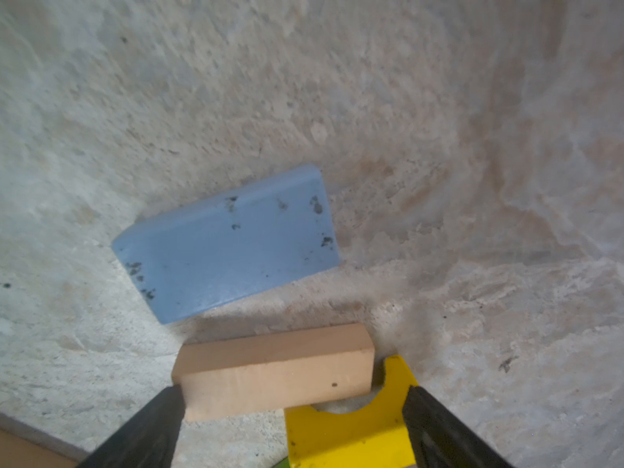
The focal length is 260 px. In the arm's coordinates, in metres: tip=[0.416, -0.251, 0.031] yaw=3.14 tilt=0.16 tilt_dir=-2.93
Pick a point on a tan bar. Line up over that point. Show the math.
Tan bar: at (273, 373)
Where the gripper would land: (288, 381)
Offset right in the image ≈ -0.006 m
Offset up in the image ≈ 0.005 m
Image right, in the arm's axes = (cos(yaw), sin(yaw)) = (cos(3.14), sin(3.14)) = (-1.000, 0.002)
Image up, in the arm's axes = (-sin(yaw), cos(yaw)) = (-0.002, -1.000)
Move = offset right × image right + offset up × image up = -0.006 × (-1.000, 0.002) + 0.005 × (-0.002, -1.000) = (0.006, -0.005) m
Target = tip + move = (0.416, -0.251) + (0.006, -0.005) = (0.422, -0.256) m
Distance to move = √(0.006² + (-0.005)²) = 0.008 m
Lined up before the move (within 0.02 m)? 0.008 < 0.02, so yes
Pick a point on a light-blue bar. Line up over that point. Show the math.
Light-blue bar: at (225, 243)
Where the gripper would land: (288, 381)
Offset right in the image ≈ -0.018 m
Offset up in the image ≈ 0.056 m
Image right, in the arm's axes = (cos(yaw), sin(yaw)) = (cos(3.14), sin(3.14)) = (-1.000, 0.002)
Image up, in the arm's axes = (-sin(yaw), cos(yaw)) = (-0.002, -1.000)
Move = offset right × image right + offset up × image up = -0.018 × (-1.000, 0.002) + 0.056 × (-0.002, -1.000) = (0.018, -0.056) m
Target = tip + move = (0.416, -0.251) + (0.018, -0.056) = (0.434, -0.307) m
Distance to move = √(0.018² + (-0.056)²) = 0.059 m
Lined up before the move (within 0.02 m)? 0.059 ≥ 0.02, so no
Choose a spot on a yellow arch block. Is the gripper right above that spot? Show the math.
Yellow arch block: at (354, 433)
Where the gripper would land: (288, 381)
Offset right in the image ≈ 0.024 m
Offset up in the image ≈ -0.016 m
Image right, in the arm's axes = (cos(yaw), sin(yaw)) = (cos(3.14), sin(3.14)) = (-1.000, 0.002)
Image up, in the arm's axes = (-sin(yaw), cos(yaw)) = (-0.002, -1.000)
Move = offset right × image right + offset up × image up = 0.024 × (-1.000, 0.002) + (-0.016) × (-0.002, -1.000) = (-0.024, 0.016) m
Target = tip + move = (0.416, -0.251) + (-0.024, 0.016) = (0.392, -0.235) m
Distance to move = √((-0.024)² + 0.016²) = 0.029 m
Lined up (within 0.02 m)? 0.029 ≥ 0.02, so no
